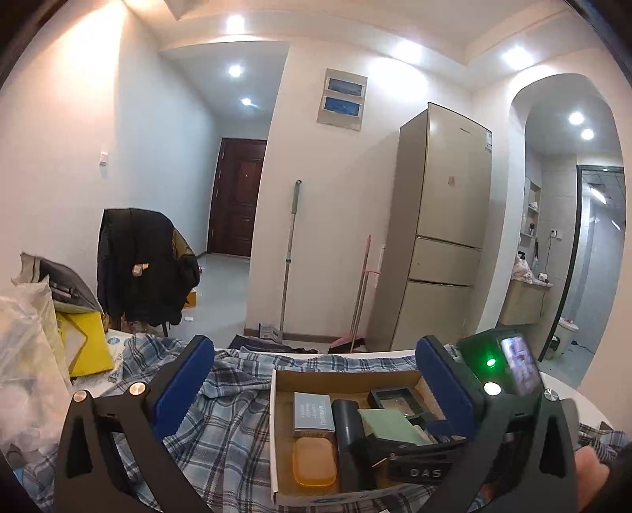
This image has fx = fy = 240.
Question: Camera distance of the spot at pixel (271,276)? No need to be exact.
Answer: ~1.7 m.

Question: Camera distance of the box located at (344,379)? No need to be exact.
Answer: ~0.3 m.

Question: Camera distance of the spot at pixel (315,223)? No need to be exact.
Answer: ~1.6 m.

